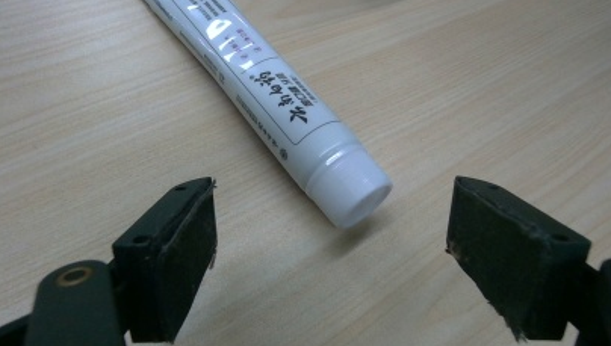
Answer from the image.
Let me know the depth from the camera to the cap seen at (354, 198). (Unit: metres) Approximately 0.115 m.
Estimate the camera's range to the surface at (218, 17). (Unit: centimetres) Approximately 16.2 cm.
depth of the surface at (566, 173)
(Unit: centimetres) Approximately 16.0 cm.
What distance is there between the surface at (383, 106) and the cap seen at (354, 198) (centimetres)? Approximately 7.5 cm.
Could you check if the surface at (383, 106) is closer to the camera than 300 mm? Yes.
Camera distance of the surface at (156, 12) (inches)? Approximately 7.2 in.
